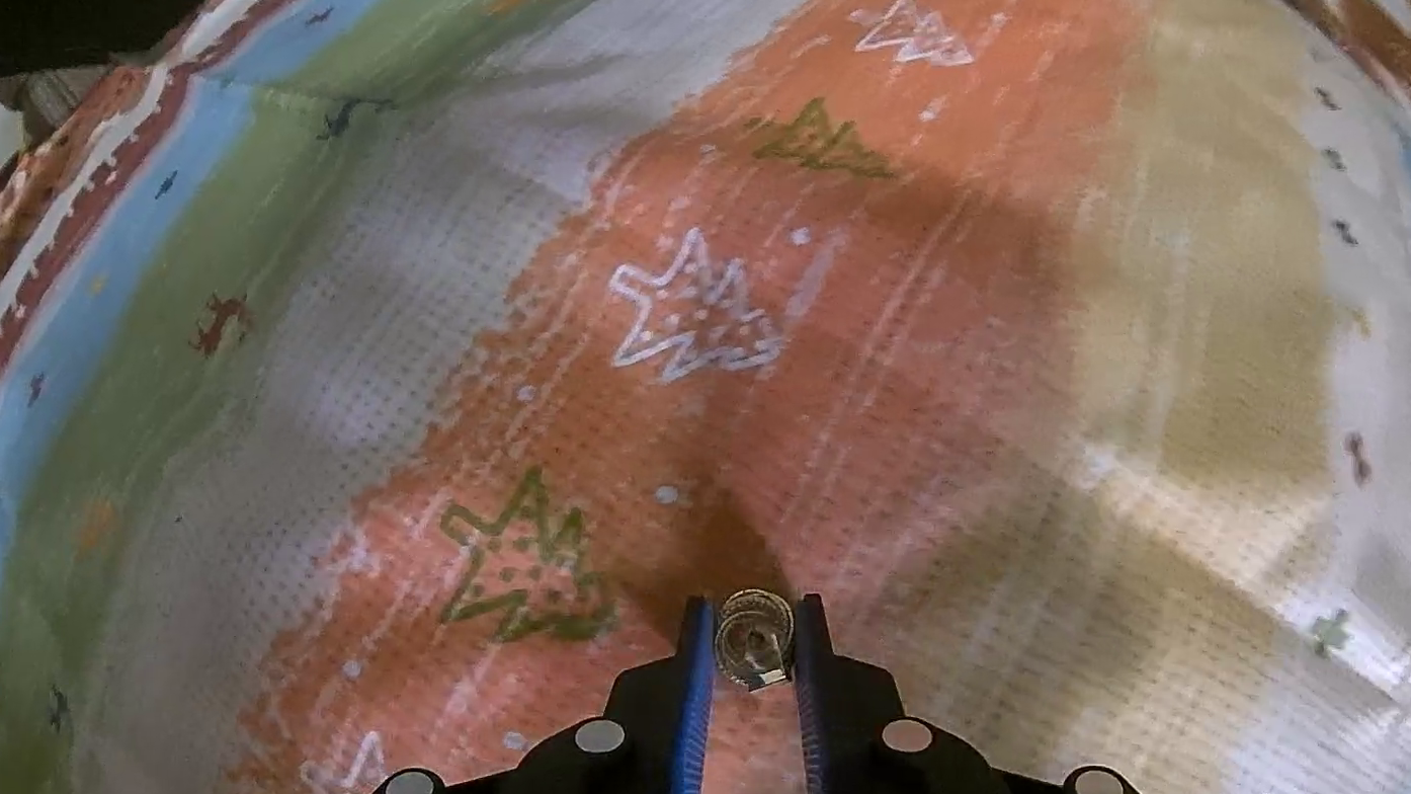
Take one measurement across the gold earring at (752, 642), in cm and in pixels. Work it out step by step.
Physical size ≈ 2.0 cm
Endpoints: (748, 689), (758, 589)
Size in the image = √((758 - 748)² + (689 - 589)²) = 100 px
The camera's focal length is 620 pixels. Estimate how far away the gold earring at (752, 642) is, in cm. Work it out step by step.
Distance from the camera = focal length × physical size / size in the image = 620 × 2.0 / 100 = 12.4 cm
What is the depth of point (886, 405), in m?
0.133
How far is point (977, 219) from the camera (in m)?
0.144
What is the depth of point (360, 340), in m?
0.131
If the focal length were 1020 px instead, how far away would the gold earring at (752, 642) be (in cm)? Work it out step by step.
Distance from the camera = focal length × physical size / size in the image = 1020 × 2.0 / 100 = 20.4 cm
